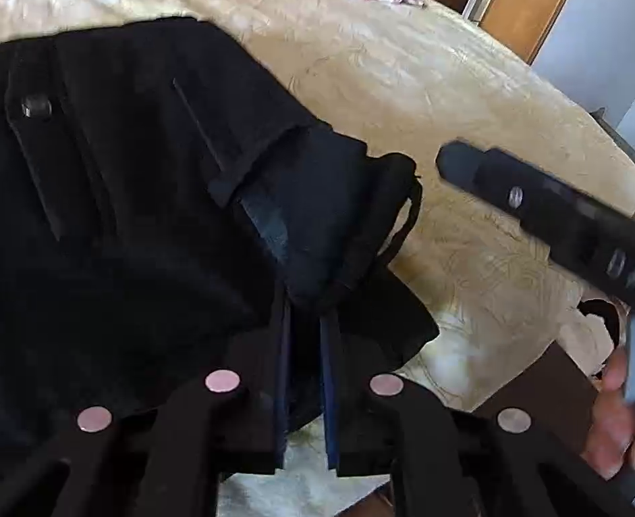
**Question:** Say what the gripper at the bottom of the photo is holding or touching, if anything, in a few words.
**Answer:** Black fabric item

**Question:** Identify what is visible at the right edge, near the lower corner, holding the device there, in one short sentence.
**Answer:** It is a person's hand.

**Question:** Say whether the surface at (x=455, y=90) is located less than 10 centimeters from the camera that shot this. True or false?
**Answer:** false

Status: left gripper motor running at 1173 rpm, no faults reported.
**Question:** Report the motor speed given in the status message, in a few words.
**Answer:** 1173 rpm

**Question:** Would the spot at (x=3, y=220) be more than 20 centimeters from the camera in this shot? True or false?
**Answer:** false

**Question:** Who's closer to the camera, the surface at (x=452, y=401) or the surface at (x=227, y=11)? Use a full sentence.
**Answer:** Of the surface at (x=452, y=401) and the surface at (x=227, y=11), the one in front from the camera's view is the surface at (x=452, y=401).

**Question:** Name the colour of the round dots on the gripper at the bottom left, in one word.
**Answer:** Pink

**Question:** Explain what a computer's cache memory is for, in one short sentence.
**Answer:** It keeps frequently used data close to the processor so it can be reached quickly.

